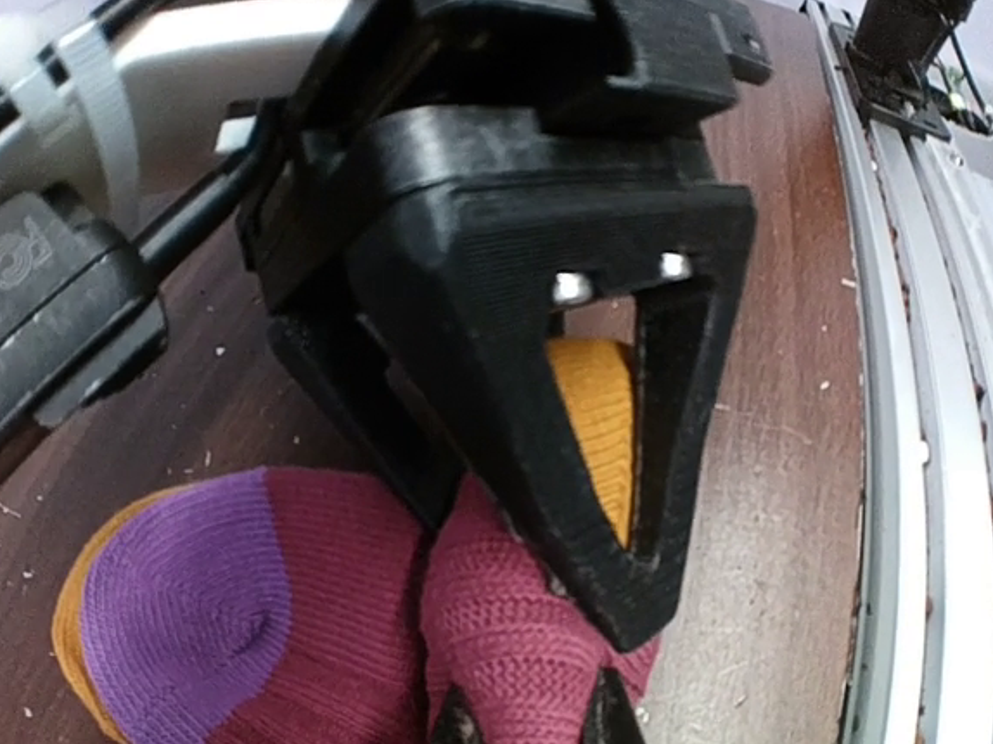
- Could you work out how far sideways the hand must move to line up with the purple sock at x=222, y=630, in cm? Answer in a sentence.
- The side-to-side move that centers the gripper on the purple sock at x=222, y=630 is 6.8 centimetres to the left.
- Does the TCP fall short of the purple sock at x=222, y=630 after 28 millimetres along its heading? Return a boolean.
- False
